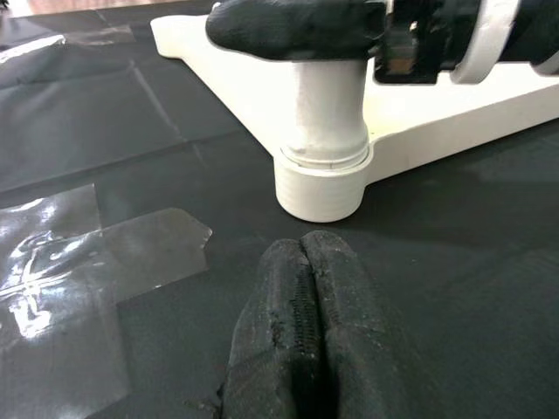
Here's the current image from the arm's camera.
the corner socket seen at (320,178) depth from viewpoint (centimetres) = 17
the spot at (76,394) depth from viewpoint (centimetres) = 13
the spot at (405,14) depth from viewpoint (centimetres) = 12
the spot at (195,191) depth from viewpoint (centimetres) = 22
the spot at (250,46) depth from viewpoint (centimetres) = 12
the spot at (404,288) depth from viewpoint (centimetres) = 17
